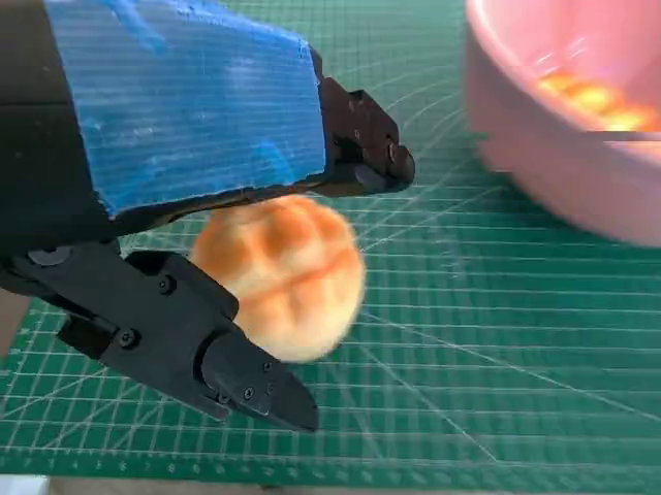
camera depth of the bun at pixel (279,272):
149 mm
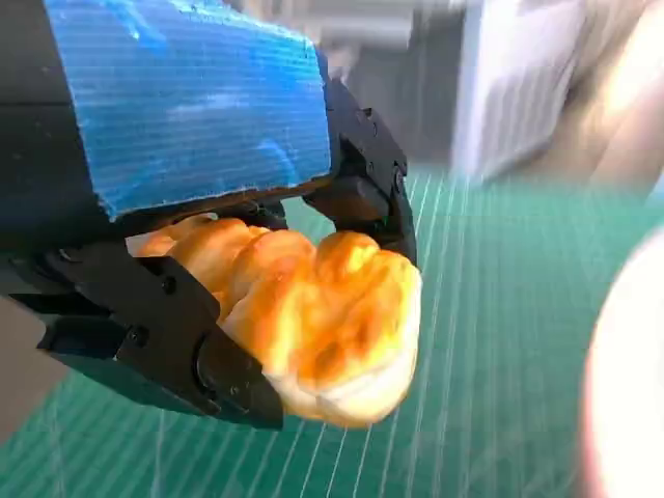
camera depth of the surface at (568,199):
291 mm
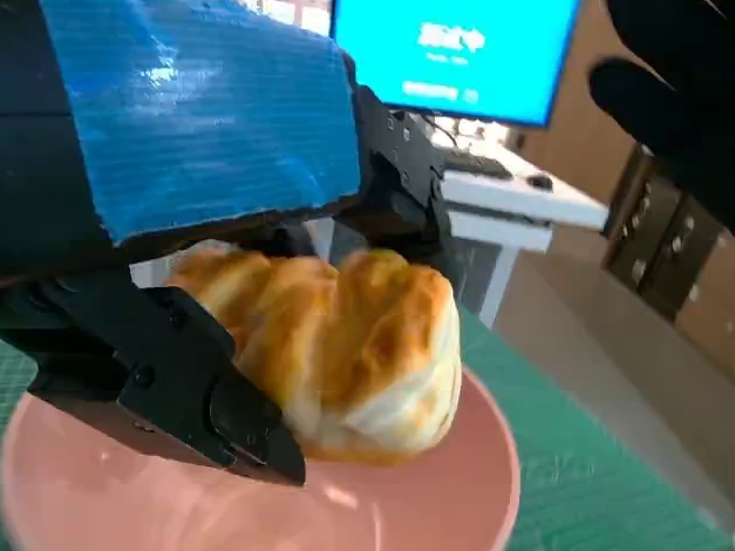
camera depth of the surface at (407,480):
228 mm
